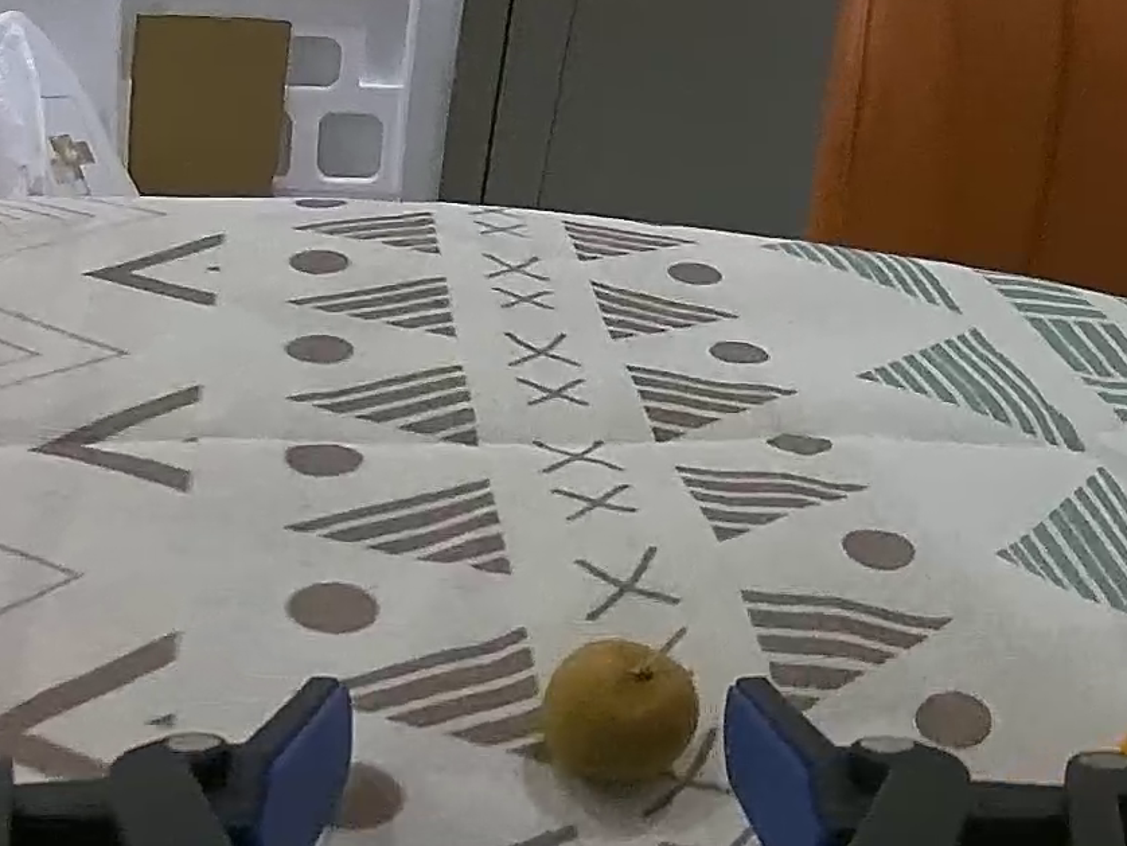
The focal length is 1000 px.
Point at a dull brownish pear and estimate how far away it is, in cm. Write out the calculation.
Position in the image: (623, 712)
Endpoints: (542, 695), (693, 739)
Size in pixels = √((693 - 542)² + (739 - 695)²) = 157 px
Real size ≈ 2.8 cm
Depth = focal length × real size / size in pixels = 1000 × 2.8 / 157 = 17.8 cm
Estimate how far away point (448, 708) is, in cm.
18.2
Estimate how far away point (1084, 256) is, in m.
0.659
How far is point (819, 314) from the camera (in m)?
0.325
